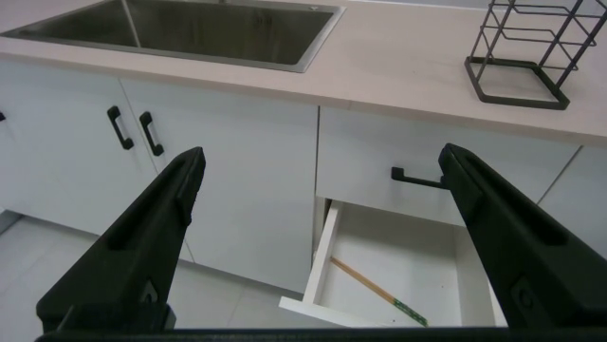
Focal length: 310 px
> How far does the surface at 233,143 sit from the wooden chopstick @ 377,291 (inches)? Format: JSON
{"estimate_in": 17}
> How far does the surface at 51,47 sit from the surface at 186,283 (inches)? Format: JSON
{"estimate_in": 29}
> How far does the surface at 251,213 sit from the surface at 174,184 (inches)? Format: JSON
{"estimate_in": 25}
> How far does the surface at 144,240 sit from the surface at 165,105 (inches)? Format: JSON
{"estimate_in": 22}
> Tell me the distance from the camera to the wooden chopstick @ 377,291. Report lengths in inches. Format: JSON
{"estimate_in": 27}
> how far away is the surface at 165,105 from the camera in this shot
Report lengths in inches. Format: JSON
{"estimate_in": 23}
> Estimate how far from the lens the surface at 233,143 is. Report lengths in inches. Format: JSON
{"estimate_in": 24}
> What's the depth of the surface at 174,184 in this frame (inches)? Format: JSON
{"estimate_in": 4}
